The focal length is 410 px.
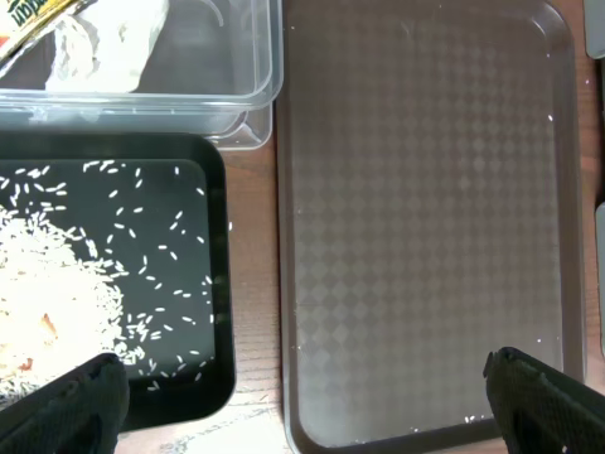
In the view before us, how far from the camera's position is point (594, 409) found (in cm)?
6.3

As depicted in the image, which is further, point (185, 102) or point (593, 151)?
point (593, 151)

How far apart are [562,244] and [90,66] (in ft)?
1.42

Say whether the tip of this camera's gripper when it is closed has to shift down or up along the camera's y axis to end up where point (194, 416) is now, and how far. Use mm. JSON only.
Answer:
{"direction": "down", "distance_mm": 95}

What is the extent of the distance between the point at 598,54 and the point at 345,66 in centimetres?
27.5

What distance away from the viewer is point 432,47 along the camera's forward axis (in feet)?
1.20

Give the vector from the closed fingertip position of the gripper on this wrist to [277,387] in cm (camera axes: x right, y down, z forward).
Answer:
(-1.8, 9.1, 22.4)

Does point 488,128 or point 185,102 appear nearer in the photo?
point 185,102

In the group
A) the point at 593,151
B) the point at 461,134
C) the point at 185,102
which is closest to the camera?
the point at 185,102

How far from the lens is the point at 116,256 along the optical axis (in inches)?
11.30

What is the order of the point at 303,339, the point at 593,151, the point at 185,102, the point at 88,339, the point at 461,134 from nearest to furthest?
the point at 185,102, the point at 88,339, the point at 303,339, the point at 461,134, the point at 593,151

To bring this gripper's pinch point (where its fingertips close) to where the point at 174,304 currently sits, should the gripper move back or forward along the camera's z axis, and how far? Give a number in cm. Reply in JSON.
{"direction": "forward", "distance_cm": 20.2}

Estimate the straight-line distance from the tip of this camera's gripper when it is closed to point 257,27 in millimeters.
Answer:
209

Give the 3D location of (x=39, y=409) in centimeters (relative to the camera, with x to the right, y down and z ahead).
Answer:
(-4.5, 3.1, 6.9)

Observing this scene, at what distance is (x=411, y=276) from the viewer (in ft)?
1.16

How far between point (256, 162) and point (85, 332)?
0.17 m

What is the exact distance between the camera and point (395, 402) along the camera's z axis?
346 mm

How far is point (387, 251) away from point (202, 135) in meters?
0.18

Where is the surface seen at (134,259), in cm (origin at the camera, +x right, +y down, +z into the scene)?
(-12.0, 2.3, 29.0)

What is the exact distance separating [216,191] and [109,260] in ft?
0.29

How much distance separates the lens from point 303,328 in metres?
0.32

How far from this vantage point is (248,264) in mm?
314

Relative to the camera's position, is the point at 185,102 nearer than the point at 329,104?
Yes

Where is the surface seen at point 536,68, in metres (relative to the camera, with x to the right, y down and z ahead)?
(0.229, -0.155, 0.398)

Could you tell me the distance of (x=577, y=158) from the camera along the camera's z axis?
1.338 feet

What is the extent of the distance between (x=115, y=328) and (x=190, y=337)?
0.172ft

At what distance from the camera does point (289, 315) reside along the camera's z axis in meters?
0.32
